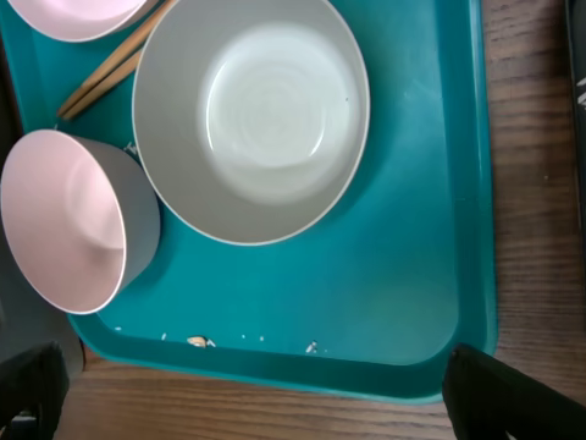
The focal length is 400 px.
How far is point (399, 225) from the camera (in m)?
0.202
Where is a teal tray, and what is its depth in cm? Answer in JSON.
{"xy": [374, 287], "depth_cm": 21.5}
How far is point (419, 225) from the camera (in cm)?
19.7
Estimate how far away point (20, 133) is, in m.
0.326
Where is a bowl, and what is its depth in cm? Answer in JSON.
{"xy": [78, 197], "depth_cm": 29.7}
